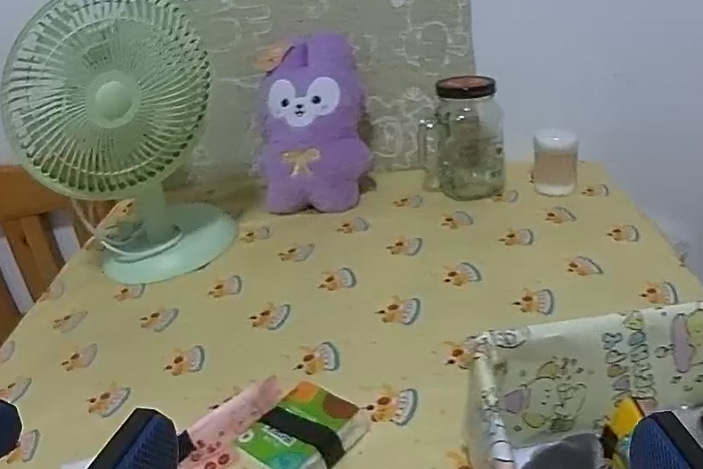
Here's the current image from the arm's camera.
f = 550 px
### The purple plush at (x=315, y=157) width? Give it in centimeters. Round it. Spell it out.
Twelve centimetres.

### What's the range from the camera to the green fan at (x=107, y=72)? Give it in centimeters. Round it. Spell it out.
Forty-one centimetres.

